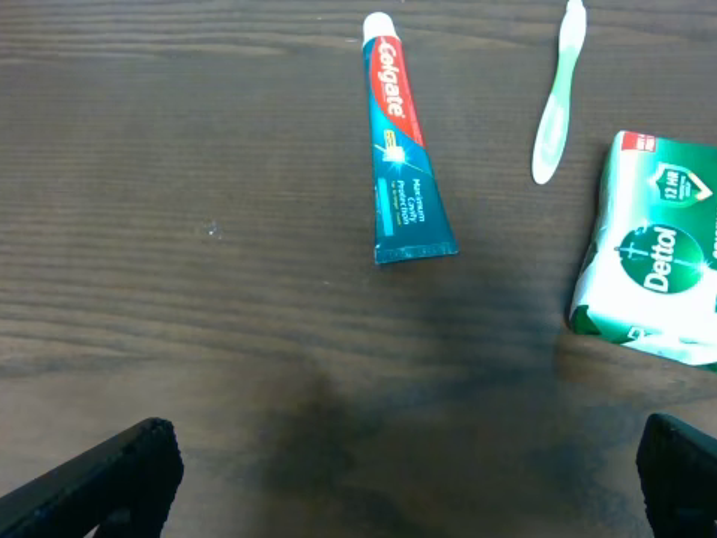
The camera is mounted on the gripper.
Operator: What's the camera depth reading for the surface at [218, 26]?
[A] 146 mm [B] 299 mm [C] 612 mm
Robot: [B] 299 mm
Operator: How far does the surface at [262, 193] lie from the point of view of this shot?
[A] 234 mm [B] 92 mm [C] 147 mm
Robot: [A] 234 mm
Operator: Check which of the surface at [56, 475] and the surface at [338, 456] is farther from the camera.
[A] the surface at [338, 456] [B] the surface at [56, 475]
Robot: [A] the surface at [338, 456]
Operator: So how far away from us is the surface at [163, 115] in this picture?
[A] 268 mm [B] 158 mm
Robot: [A] 268 mm
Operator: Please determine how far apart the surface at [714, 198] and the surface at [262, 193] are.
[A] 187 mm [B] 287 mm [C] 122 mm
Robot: [A] 187 mm
